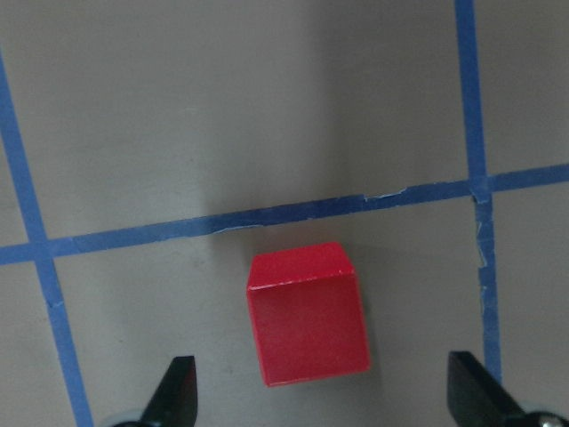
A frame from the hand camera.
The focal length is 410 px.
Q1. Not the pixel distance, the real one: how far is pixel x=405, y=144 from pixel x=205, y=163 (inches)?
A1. 4.1in.

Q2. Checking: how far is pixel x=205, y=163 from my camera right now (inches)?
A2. 8.4in.

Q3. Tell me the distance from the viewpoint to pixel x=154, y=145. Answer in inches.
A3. 8.3in.

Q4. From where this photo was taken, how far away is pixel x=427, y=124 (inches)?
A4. 8.4in.

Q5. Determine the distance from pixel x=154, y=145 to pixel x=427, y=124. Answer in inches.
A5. 5.6in.

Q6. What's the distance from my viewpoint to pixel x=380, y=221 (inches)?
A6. 8.7in.

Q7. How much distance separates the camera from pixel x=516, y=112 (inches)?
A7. 8.4in.

